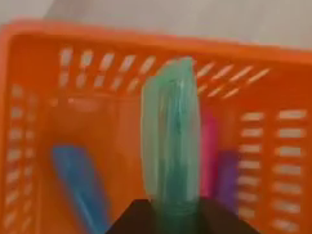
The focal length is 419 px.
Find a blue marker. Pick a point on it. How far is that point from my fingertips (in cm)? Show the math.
Where the fingertips would meet: at (175, 216), depth: about 10.9 cm
Blue marker: at (80, 200), depth: about 17.4 cm
Ahead = object depth - fingertip depth = 17.4 - 10.9 = 6.5 cm
Right of the fingertips: about -3.3 cm
Down from the fingertips: about 0.4 cm
Total distance = sqrt(ahead^2 + right^2 + down^2) = sqrt(6.5^2 + (-3.3)^2 + 0.4^2) = 7.3 cm
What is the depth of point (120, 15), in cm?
18.3
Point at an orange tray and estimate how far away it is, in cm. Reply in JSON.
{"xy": [28, 143], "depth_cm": 15.8}
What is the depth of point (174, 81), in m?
0.10
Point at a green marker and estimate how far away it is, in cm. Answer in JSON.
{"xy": [172, 169], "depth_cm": 10.1}
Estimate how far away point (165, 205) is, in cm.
10.2
